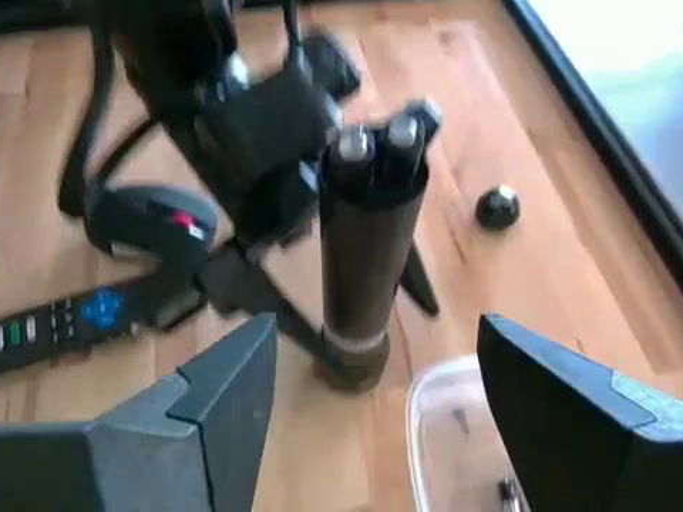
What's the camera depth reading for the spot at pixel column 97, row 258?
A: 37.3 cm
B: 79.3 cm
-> A
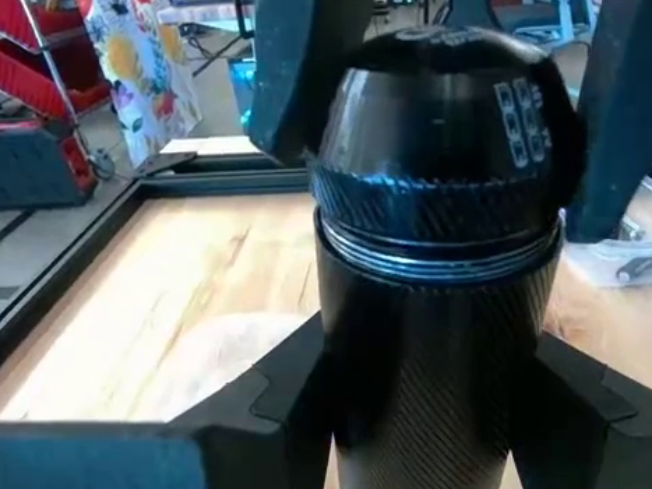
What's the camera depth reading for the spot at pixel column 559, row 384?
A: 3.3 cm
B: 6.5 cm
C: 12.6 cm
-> B
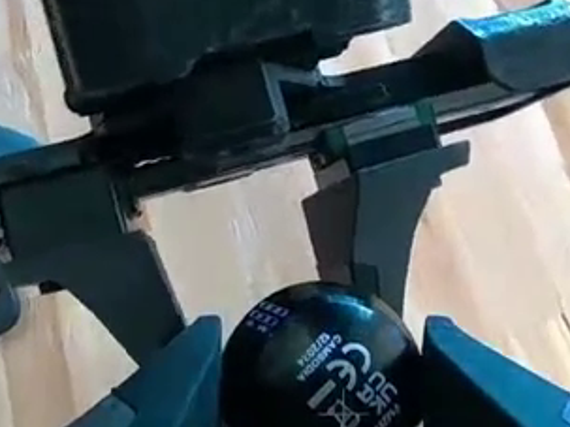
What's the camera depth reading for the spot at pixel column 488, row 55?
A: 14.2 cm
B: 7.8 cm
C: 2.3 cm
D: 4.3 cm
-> A
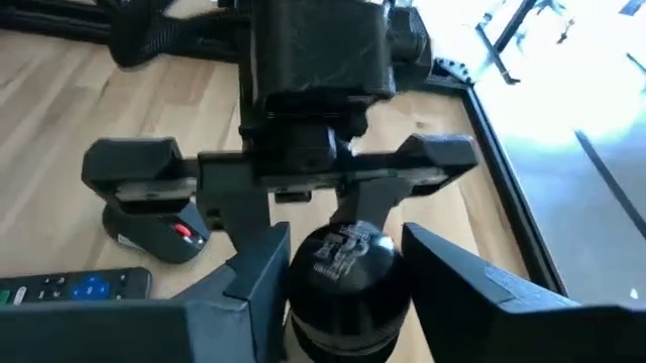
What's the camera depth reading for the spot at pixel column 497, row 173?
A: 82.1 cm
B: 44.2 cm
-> B
